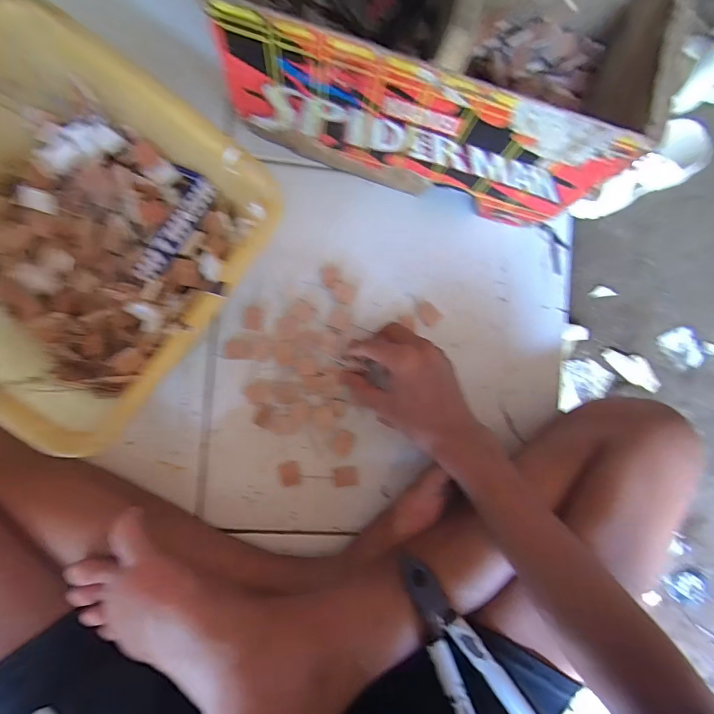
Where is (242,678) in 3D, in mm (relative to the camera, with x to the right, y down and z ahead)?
(-87, 244, 303)

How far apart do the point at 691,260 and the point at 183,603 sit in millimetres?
895

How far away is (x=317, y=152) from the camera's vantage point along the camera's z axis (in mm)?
410

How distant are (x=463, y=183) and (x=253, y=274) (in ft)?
0.771

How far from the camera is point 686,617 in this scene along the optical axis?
1.878 feet

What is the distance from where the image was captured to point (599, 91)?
38.9 cm

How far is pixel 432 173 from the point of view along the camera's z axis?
39.7 cm

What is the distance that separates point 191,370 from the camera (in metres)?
0.421

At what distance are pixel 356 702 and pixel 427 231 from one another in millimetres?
449

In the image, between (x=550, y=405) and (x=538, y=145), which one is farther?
(x=550, y=405)

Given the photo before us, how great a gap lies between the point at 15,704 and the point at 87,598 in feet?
0.249

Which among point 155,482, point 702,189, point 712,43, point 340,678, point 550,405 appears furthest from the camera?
point 702,189

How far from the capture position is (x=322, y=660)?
0.317 m

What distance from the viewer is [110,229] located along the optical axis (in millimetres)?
373

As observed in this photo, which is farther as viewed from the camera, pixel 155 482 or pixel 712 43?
pixel 712 43

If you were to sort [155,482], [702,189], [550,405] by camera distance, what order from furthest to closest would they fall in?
[702,189]
[550,405]
[155,482]

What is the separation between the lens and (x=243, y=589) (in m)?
0.338

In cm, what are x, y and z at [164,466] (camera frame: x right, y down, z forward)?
(-19.9, 11.3, 41.5)

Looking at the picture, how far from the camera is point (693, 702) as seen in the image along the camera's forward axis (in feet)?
0.886

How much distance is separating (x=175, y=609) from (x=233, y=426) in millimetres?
166

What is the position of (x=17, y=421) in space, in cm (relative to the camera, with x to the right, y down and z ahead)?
(-25.0, 4.7, 29.4)

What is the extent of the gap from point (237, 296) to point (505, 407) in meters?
0.323

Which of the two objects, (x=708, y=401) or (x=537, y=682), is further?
(x=708, y=401)
